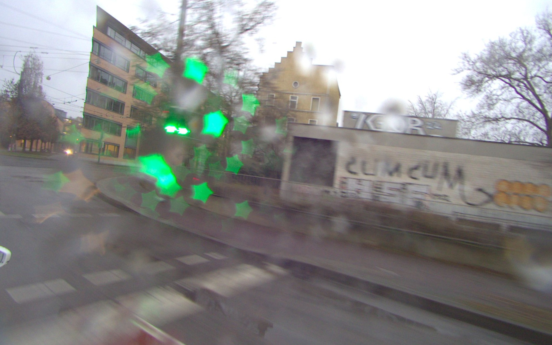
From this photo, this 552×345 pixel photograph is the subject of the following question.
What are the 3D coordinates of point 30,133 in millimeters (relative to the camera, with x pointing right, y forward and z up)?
(-37405, 43051, 6770)

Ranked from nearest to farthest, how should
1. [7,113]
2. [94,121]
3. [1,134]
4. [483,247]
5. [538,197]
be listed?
1. [483,247]
2. [538,197]
3. [7,113]
4. [94,121]
5. [1,134]

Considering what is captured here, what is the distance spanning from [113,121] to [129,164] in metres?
8.17

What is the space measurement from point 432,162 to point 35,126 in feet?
176

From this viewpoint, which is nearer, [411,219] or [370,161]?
[411,219]

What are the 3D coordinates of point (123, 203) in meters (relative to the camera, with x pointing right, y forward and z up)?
(-5.08, 9.34, -0.73)

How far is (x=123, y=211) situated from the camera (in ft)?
27.8

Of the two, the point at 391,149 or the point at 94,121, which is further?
the point at 94,121

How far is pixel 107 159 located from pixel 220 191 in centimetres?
4418

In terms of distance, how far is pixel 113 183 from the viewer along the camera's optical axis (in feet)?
47.0

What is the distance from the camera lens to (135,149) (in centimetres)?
5232

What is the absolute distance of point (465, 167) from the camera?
16788 mm

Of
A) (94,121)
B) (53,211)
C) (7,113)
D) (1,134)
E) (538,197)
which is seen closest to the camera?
(53,211)

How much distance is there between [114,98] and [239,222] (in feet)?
156

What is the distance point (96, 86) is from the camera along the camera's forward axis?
42.4m

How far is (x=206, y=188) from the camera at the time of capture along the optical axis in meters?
10.5

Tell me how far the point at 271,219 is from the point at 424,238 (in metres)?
4.09

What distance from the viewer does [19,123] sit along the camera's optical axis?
42287mm

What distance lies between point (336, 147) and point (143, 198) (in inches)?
585

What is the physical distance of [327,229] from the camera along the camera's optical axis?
7.74 metres

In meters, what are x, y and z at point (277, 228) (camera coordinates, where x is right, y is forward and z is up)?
(0.01, 8.29, -1.35)

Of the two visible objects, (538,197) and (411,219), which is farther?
(538,197)

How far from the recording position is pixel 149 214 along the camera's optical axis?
849 centimetres
